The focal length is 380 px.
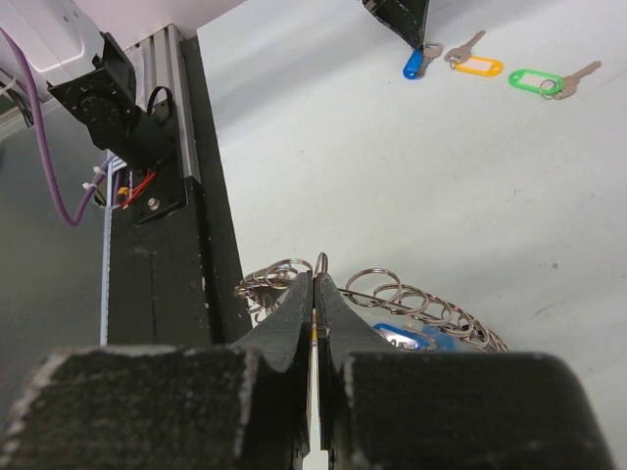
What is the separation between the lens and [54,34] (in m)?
0.336

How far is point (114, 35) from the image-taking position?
65.5cm

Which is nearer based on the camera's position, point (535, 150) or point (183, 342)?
point (535, 150)

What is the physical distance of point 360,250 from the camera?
0.346 m

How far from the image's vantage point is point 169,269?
0.408 metres

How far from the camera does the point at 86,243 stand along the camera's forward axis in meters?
0.478

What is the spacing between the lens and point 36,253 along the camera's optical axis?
50.5cm

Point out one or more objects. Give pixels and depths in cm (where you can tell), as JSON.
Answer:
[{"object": "keyring", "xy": [421, 299]}, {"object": "black rail", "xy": [157, 245], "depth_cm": 43.0}]

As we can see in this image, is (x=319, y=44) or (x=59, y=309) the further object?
(x=319, y=44)

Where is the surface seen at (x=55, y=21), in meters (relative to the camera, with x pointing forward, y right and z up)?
(0.330, -0.228, 0.188)

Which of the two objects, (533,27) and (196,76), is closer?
(533,27)

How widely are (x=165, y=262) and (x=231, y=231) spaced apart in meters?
0.080

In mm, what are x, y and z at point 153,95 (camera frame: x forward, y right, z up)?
(566, -245, 211)

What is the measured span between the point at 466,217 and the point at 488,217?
0.017 metres

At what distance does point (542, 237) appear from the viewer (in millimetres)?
296

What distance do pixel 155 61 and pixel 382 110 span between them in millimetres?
429

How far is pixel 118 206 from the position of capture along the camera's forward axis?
486 millimetres

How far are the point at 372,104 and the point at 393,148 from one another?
2.73 inches
